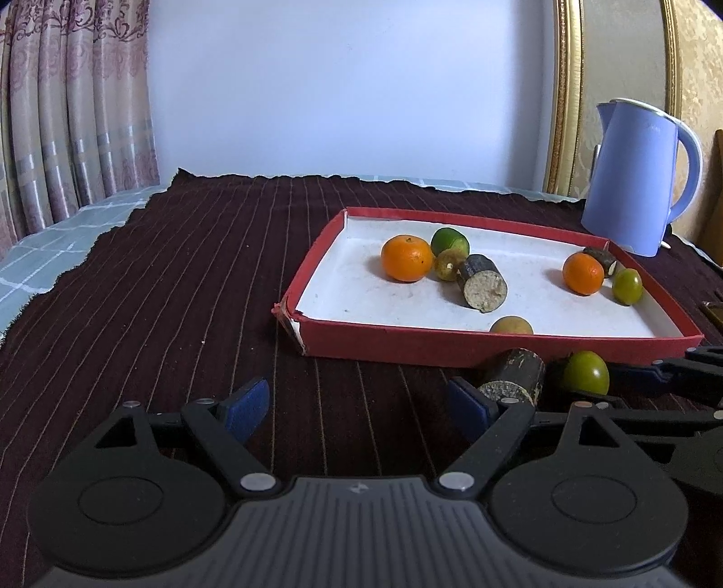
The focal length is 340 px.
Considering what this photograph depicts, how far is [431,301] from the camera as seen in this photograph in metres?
0.25

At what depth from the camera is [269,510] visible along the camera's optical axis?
1.99 inches

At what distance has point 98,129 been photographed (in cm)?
69.0

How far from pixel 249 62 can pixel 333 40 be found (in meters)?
0.24

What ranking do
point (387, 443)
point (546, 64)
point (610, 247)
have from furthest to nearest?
point (546, 64) → point (610, 247) → point (387, 443)

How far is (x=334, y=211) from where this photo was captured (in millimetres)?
429

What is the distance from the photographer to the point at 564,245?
0.32 metres

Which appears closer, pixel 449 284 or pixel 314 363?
pixel 314 363

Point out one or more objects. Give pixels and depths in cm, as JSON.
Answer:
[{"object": "worktop", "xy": [181, 281], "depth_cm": 27.3}]

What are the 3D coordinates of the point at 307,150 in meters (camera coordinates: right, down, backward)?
(-0.142, -0.415, -0.858)

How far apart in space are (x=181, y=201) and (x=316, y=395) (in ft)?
1.53

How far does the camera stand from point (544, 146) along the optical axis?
0.68 metres

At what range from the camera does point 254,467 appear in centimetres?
6.5

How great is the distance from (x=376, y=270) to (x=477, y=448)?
0.745ft

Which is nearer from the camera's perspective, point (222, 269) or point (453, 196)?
point (222, 269)

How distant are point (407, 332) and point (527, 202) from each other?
459 millimetres

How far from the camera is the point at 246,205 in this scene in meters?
0.46

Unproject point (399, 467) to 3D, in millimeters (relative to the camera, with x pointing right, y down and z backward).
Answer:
(18, 74, -139)
